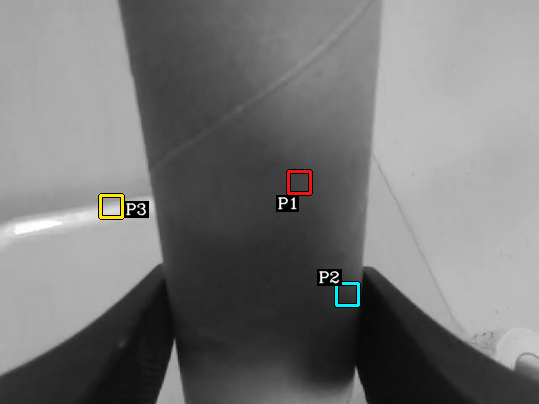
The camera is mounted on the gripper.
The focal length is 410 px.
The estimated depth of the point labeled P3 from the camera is 43.0 cm.
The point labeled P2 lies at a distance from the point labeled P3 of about 37.8 cm.
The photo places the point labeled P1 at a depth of 7.8 cm.
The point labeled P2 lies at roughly 9.7 cm from the camera.
